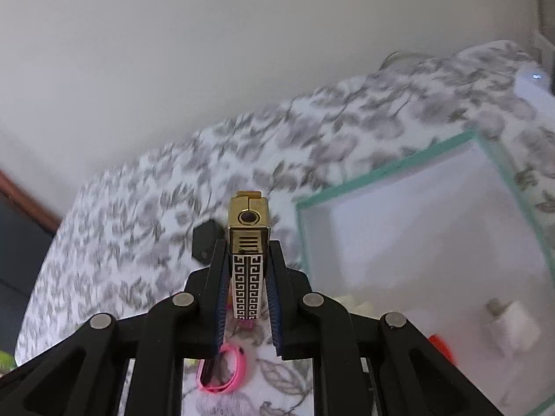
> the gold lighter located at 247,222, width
Approximately 1.4 centimetres.
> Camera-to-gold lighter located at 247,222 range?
10.4 centimetres, roughly.
